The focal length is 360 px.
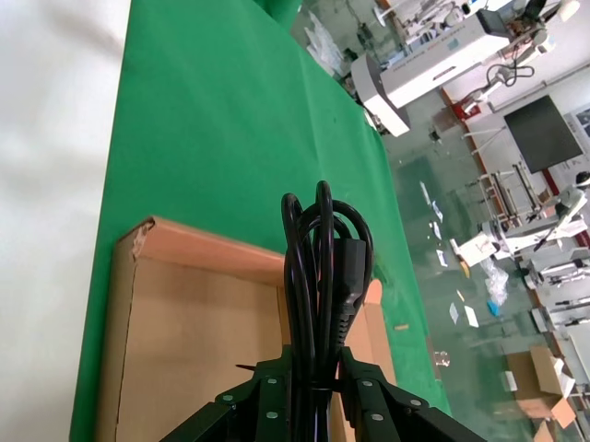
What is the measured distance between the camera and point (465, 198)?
511.3 centimetres

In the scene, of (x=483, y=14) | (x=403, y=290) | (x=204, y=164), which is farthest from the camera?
(x=483, y=14)

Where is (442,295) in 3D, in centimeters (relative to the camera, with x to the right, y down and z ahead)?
(124.7, 61.4, 307.4)

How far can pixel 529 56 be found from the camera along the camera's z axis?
262.9 centimetres

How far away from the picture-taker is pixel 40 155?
23.5cm

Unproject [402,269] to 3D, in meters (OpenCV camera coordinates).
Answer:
(0.192, 0.084, 0.657)

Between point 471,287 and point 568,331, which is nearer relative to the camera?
point 471,287

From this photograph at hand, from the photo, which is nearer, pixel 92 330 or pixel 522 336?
pixel 92 330

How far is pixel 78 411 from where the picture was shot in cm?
20.6

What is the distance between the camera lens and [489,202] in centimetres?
583.7

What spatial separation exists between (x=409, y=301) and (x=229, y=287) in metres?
0.403

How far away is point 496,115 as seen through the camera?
6303 mm

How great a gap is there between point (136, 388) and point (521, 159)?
22.778 ft

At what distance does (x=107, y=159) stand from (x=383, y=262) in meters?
0.457

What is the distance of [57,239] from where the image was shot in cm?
22.6

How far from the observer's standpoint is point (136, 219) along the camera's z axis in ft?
0.921

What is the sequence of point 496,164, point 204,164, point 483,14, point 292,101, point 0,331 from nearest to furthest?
point 0,331 < point 204,164 < point 292,101 < point 483,14 < point 496,164

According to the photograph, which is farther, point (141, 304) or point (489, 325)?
point (489, 325)

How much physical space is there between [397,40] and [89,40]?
597.5 centimetres

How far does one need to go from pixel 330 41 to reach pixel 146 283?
10.993 feet

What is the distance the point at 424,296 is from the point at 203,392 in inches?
108.09

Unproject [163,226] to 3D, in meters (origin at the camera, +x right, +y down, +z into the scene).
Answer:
(-0.088, 0.002, 0.239)

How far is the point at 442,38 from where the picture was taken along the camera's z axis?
107.11 inches
